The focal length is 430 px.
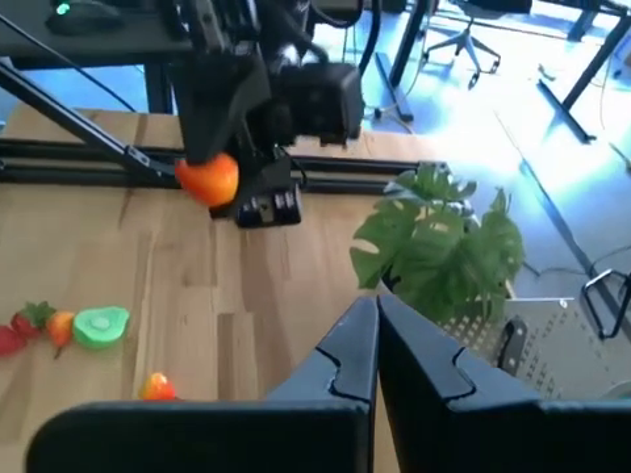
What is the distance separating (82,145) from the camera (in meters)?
0.650

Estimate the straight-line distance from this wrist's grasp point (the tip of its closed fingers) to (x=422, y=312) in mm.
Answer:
315

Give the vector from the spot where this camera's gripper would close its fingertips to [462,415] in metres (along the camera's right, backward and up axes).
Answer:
(0.001, 0.056, -0.004)

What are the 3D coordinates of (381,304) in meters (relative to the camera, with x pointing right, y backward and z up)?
(0.015, -0.096, -0.015)

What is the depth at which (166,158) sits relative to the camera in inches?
26.65

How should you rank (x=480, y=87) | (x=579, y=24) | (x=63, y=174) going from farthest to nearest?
(x=579, y=24), (x=480, y=87), (x=63, y=174)

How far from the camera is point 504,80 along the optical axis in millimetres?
3114

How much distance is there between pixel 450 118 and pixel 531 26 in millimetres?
1777

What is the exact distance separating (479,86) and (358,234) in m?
2.962

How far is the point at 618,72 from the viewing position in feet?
11.802

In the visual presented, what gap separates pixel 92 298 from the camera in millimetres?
519

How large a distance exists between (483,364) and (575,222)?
248.7cm

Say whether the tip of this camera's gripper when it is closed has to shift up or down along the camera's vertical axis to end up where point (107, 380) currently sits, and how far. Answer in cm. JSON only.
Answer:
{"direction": "down", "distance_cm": 13.5}

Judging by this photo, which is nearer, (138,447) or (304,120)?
(138,447)

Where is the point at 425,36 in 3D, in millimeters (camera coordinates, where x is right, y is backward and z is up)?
(832, -3159, 1516)

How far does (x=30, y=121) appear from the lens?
67.5 cm

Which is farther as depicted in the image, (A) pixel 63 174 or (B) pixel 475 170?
(B) pixel 475 170

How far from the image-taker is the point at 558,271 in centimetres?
189.9

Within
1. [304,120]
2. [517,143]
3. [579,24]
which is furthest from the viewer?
[579,24]

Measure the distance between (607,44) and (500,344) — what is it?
307.1cm

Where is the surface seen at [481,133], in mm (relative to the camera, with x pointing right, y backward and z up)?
(1032, -2574, 639)

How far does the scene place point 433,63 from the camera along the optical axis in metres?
3.049

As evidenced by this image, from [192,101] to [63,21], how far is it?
67.3 centimetres

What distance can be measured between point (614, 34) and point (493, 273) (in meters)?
3.046

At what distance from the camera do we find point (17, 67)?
719 mm

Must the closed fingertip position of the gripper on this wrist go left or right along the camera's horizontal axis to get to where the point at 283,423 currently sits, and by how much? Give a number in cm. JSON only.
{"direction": "left", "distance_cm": 2.0}
